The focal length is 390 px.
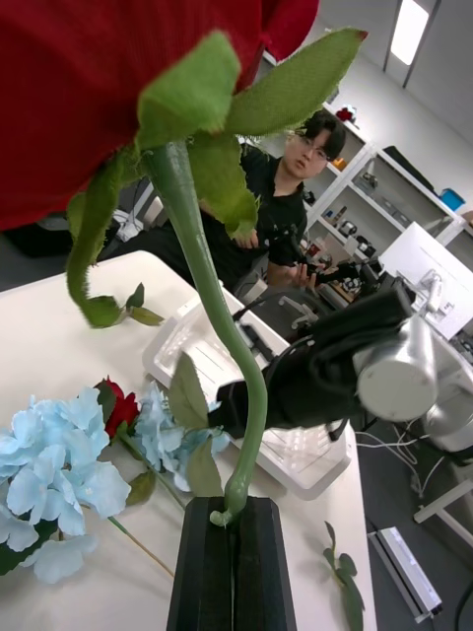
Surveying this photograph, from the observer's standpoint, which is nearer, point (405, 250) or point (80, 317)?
point (80, 317)

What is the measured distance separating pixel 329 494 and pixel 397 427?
3134 millimetres

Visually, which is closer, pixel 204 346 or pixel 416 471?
pixel 204 346

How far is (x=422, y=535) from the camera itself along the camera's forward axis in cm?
237.4

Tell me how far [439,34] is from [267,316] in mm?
3175

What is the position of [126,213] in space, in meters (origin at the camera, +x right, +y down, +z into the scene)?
(-0.808, -0.770, 2.896)

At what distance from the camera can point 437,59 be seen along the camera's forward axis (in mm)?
3977

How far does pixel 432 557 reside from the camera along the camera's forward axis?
2.264m

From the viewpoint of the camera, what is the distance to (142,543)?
42.0 centimetres

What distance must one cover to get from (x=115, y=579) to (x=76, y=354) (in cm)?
30.3

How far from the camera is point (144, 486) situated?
468 millimetres

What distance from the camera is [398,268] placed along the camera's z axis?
2.686 m

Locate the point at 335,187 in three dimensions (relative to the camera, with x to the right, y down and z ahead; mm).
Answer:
(1342, -1701, 5113)

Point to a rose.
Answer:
(117, 89)

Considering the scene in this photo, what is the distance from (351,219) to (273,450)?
16.428ft

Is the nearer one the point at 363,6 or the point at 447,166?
the point at 363,6

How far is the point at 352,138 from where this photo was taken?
16.492 ft

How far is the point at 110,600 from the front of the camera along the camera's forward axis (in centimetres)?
35.8
